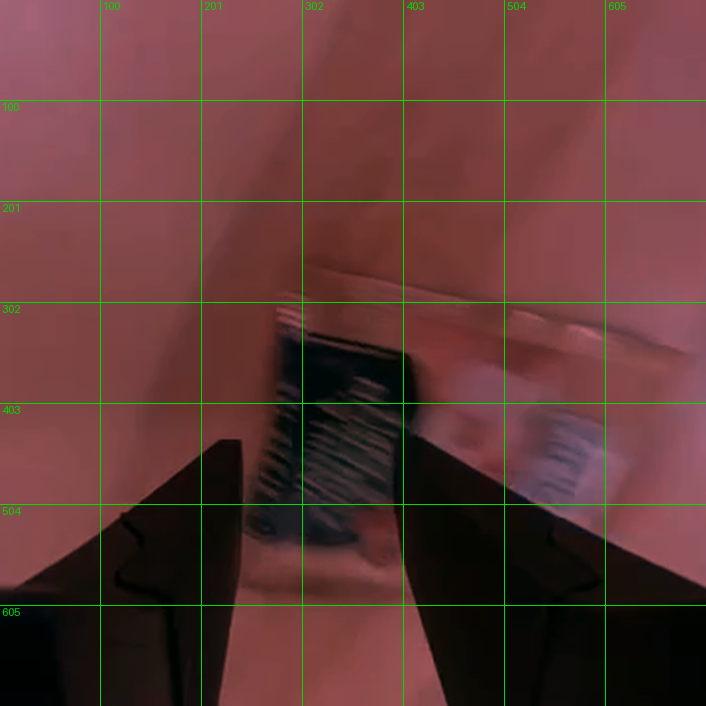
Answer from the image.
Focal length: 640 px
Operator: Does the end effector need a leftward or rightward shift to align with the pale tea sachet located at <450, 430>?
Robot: right
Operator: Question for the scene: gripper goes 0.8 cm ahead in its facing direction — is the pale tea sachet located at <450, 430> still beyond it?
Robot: yes
